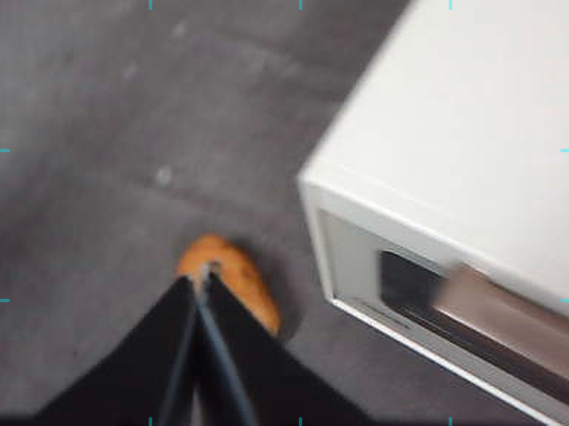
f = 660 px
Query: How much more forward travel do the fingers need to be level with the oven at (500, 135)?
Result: Roughly 7.4 in
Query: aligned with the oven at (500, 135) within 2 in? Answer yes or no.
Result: No
